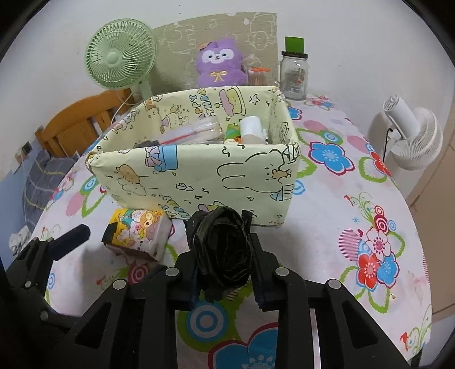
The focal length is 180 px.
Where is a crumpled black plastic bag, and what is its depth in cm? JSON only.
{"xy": [222, 250], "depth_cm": 8.5}
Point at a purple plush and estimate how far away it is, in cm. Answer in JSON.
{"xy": [220, 65], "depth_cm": 38.3}
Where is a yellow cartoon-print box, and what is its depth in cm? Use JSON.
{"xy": [198, 176], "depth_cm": 12.7}
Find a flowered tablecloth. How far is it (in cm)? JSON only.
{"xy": [355, 198], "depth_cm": 18.3}
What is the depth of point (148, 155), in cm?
11.7
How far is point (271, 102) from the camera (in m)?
0.205
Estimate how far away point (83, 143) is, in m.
0.703
